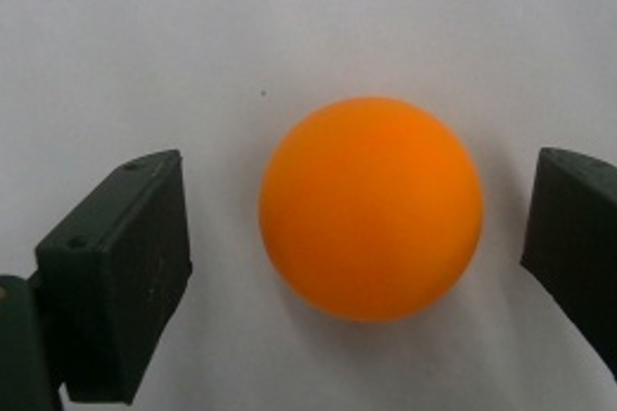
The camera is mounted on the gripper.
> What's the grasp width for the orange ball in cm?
3.8 cm
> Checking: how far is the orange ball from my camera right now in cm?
8.3 cm
